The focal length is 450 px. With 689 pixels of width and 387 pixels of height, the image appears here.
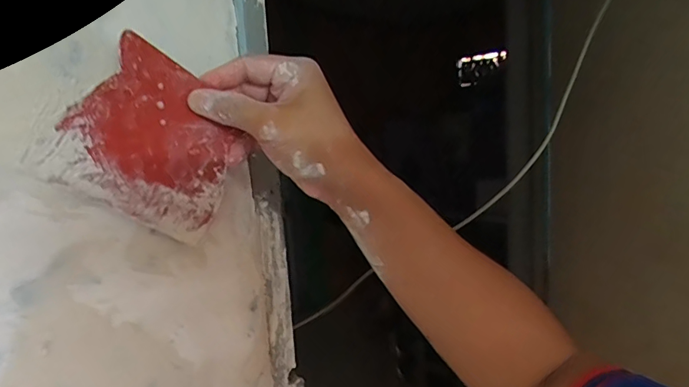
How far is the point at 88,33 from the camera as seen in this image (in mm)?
289

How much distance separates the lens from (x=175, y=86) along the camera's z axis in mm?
307

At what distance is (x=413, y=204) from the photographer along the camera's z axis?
1.116ft

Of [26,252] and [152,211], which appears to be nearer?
[26,252]

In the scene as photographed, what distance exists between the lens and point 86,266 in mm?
297

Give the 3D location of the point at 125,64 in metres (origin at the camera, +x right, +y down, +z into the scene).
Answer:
(-0.141, -0.083, 0.286)

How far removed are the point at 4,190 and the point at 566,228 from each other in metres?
1.110

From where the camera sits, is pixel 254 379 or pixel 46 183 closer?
pixel 46 183

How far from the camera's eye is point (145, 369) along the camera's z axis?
0.329 m

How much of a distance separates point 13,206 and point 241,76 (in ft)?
0.535

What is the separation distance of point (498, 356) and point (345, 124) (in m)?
0.216

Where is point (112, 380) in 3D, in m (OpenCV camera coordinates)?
(-0.163, 0.131, 0.312)

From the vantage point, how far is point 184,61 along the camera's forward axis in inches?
13.41

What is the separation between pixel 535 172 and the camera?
3.295ft

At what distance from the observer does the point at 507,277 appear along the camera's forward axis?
36.6 centimetres

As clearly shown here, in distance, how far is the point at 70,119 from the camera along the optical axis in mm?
275

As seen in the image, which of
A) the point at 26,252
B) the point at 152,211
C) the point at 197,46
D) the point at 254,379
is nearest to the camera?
the point at 26,252

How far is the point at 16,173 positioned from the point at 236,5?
8.53 inches

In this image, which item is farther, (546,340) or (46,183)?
(546,340)

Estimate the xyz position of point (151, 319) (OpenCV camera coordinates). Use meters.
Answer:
(-0.144, 0.094, 0.332)

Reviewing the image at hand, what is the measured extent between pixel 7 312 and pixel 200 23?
0.786 ft

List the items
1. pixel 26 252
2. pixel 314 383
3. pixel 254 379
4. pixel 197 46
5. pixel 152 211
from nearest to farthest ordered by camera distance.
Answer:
pixel 26 252 → pixel 152 211 → pixel 197 46 → pixel 254 379 → pixel 314 383

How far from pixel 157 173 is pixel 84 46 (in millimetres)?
93
